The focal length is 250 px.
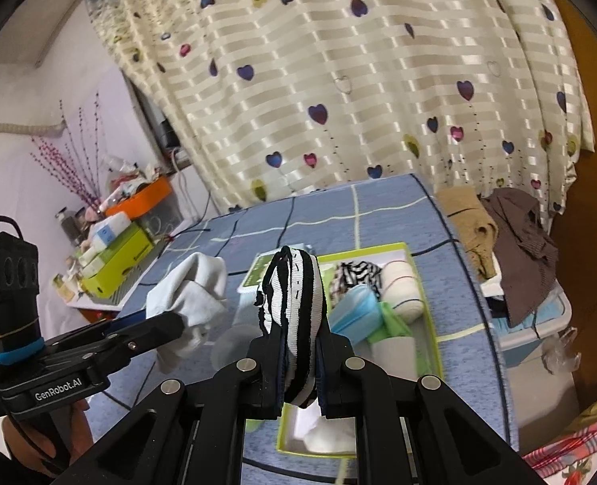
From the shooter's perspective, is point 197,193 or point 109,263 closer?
point 109,263

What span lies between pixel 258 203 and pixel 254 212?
0.058m

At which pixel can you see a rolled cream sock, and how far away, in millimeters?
(401, 290), 234 millimeters

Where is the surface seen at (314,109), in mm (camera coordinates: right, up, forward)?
(39, 336, 555)

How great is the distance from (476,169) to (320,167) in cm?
47.0

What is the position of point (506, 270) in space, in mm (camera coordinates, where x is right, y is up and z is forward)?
(496, -61, 429)

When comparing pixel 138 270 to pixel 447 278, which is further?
pixel 138 270

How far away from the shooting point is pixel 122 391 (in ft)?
0.872

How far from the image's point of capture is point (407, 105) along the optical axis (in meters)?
0.490

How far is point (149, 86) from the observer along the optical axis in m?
0.507

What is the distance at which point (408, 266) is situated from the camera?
259 mm

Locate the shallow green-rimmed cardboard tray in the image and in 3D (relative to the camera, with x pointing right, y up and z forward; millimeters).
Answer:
[427,312], at (129, -69, 216)

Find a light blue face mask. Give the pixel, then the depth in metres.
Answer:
[354,308], 0.225 metres

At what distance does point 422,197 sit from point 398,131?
0.236 metres

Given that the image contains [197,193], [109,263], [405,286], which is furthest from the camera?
[197,193]

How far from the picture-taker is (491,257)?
385mm

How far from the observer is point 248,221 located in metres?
0.610

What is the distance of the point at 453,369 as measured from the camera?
0.177 metres

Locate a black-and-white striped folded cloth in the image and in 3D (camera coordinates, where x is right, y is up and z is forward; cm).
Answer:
[295, 300], at (-0.1, -2.4, 10.0)

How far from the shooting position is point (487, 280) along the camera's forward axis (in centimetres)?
43.2

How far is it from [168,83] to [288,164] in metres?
0.434
